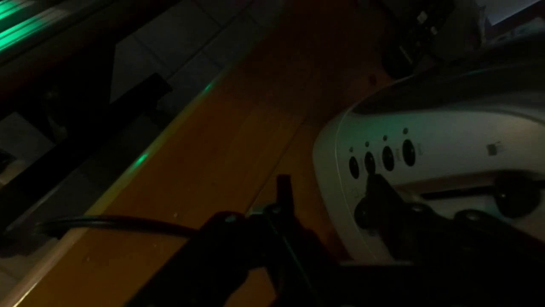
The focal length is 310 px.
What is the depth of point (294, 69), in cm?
30.5
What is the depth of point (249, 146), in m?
0.261
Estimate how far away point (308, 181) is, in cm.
28.3
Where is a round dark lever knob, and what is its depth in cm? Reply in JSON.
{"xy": [517, 193], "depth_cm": 15.6}
